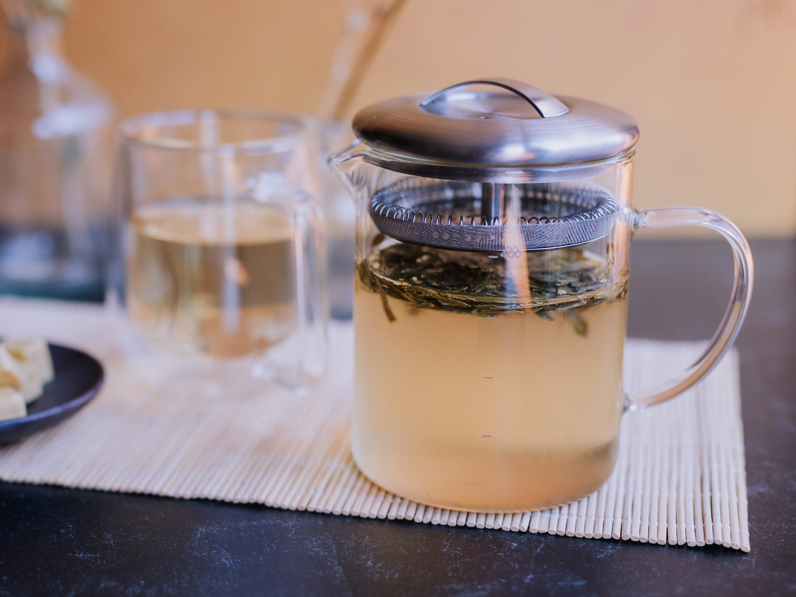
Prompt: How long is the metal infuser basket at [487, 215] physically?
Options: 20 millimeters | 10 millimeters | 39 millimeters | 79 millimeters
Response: 79 millimeters

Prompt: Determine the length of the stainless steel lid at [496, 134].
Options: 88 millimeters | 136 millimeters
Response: 88 millimeters

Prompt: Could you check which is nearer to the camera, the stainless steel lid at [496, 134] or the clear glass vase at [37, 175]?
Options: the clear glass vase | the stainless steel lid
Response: the stainless steel lid

